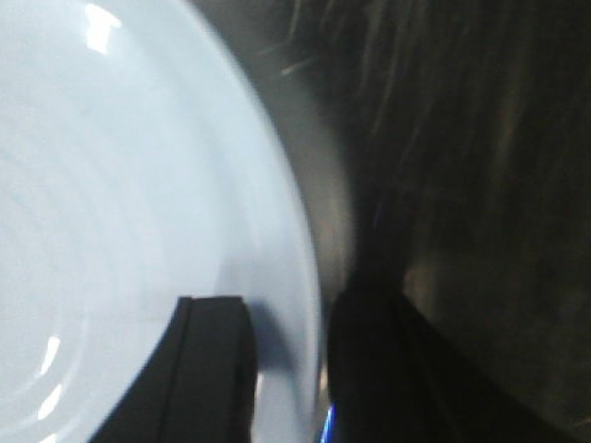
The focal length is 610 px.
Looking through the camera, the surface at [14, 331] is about 16.7 cm away.
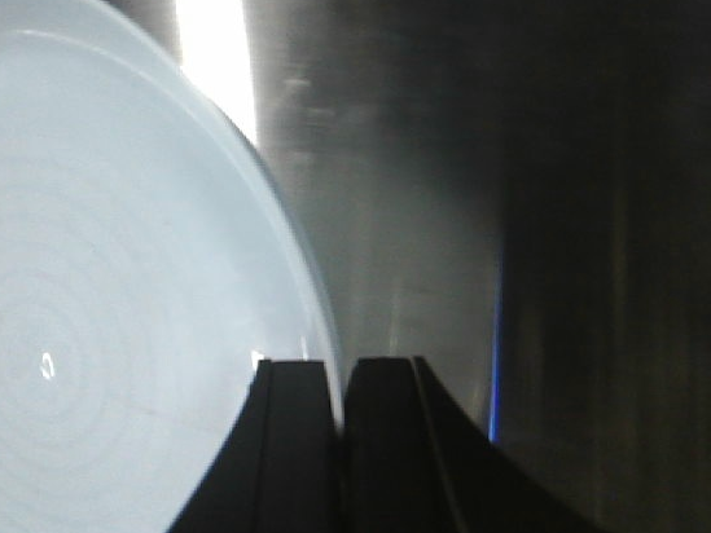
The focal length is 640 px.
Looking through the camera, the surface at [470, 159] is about 23.4 cm away.
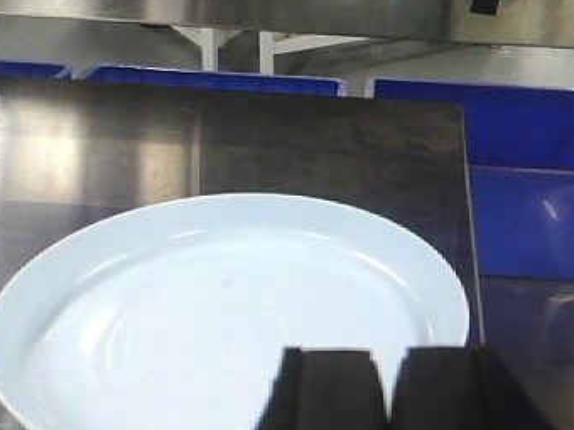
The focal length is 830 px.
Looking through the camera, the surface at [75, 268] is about 39.3 cm away.
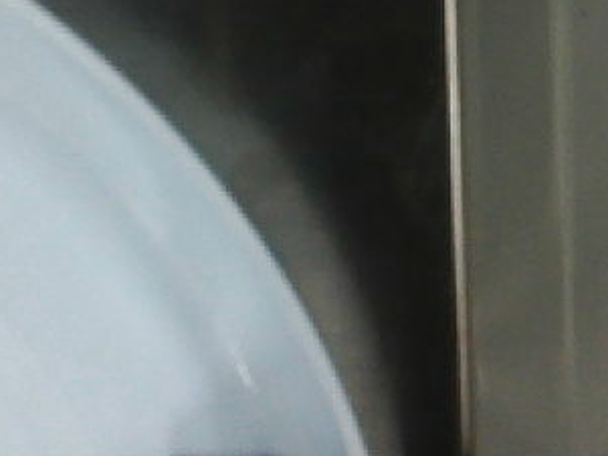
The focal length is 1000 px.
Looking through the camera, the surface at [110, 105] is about 12.3 cm away.
